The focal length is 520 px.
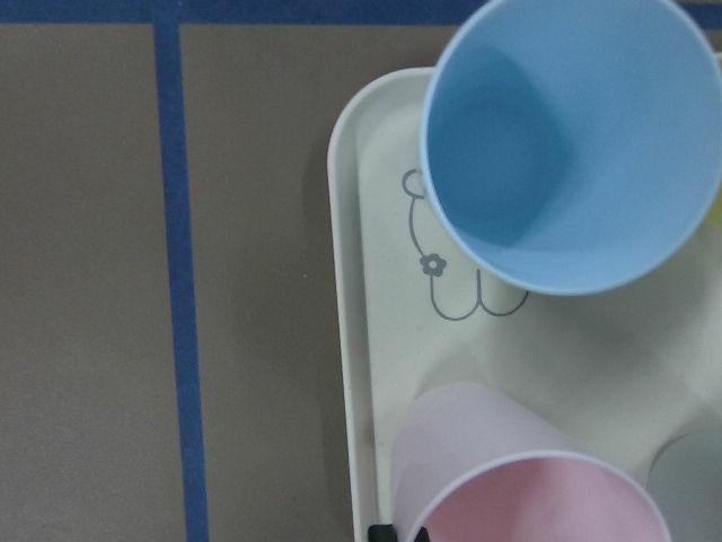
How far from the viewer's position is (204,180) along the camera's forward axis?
21.9 centimetres

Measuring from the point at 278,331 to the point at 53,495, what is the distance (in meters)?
0.126

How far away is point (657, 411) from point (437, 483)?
13.6 centimetres

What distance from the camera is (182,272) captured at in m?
0.224

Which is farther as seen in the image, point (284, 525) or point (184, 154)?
point (284, 525)

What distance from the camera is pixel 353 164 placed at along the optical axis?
0.219 m

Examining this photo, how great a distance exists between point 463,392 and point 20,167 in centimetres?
20.6

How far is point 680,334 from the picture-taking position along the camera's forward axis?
0.234 metres

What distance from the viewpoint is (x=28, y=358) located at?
22.6 cm

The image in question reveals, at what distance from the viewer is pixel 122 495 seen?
23.5 centimetres

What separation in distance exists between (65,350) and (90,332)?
14 millimetres

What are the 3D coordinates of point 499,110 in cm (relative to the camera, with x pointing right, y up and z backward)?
(5.6, 6.7, -21.5)

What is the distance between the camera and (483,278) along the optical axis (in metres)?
0.229

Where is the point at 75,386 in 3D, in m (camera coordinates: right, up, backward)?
(-0.125, -0.049, -0.228)

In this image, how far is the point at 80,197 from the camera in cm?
21.8

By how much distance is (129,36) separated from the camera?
0.690 feet

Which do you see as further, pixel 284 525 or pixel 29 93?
pixel 284 525

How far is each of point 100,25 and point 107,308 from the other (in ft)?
0.379

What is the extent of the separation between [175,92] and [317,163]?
0.064 metres

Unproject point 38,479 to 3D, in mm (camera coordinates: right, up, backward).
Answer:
(-144, -92, -233)
